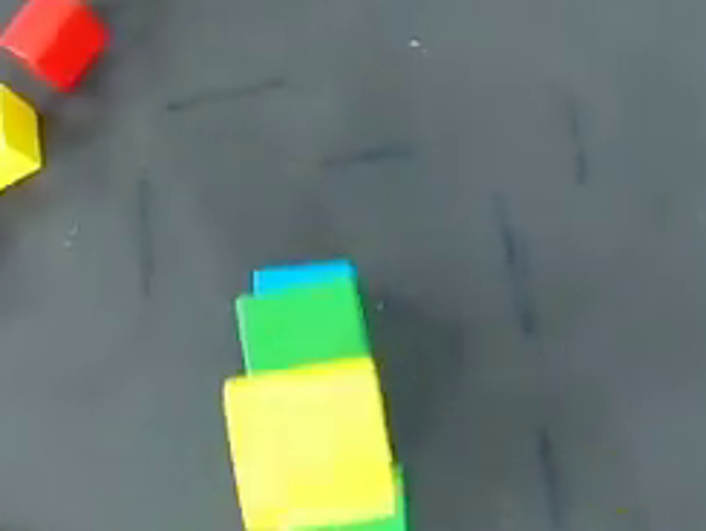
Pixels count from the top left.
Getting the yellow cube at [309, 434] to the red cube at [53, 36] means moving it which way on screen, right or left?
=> left
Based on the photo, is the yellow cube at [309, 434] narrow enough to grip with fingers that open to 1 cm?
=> no
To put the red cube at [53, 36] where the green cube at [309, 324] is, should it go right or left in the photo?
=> right
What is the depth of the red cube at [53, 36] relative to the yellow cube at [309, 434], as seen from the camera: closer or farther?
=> farther
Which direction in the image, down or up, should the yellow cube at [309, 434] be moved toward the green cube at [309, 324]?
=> up
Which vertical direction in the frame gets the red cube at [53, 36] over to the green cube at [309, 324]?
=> down
